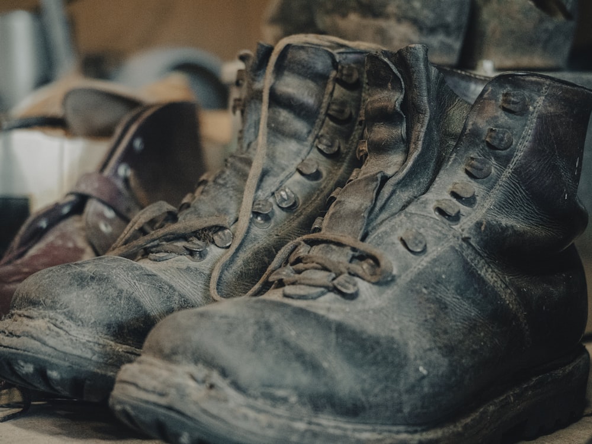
depth of the brown leather strap: 0.750 metres
point-to-point distance the brown leather strap located at (106,193)–pixel (182,110): 0.139 metres
far object pixel (182,110) vs the boot tongue located at (398,139): pixel (182,110)
the boot tongue located at (398,139) / pixel (241,262) distance: 0.114 metres
Euclidean distance pixel (550,135) to pixel (117,344): 0.254 metres
estimated depth of pixel (117,344): 0.553 metres
